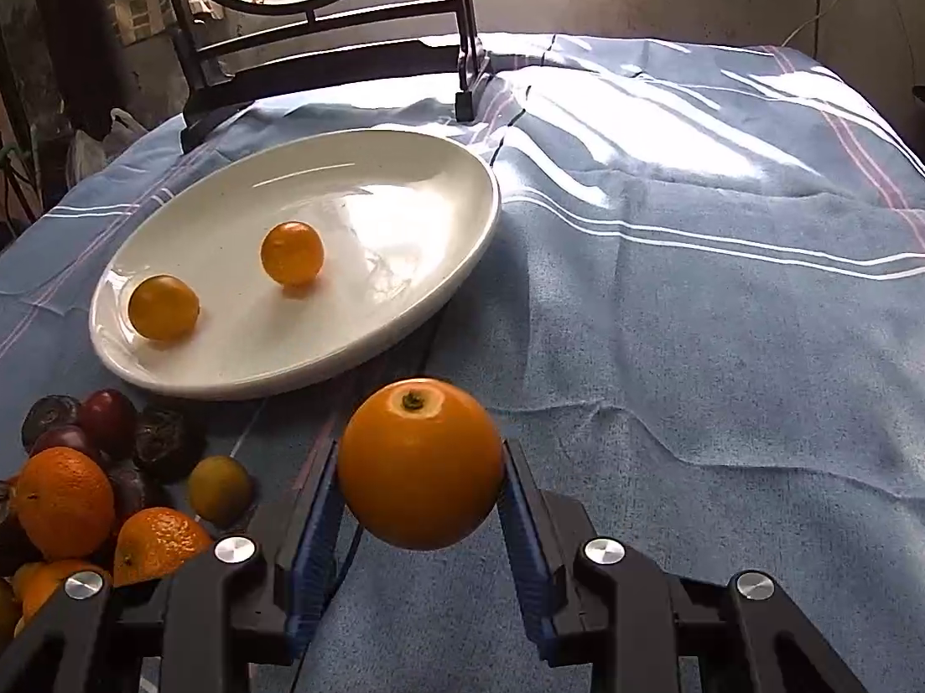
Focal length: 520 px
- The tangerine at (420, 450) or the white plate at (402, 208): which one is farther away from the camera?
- The white plate
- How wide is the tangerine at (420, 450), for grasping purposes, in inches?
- Approx. 1.3 inches
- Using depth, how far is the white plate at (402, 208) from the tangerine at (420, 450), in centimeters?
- Approx. 25.5 centimeters
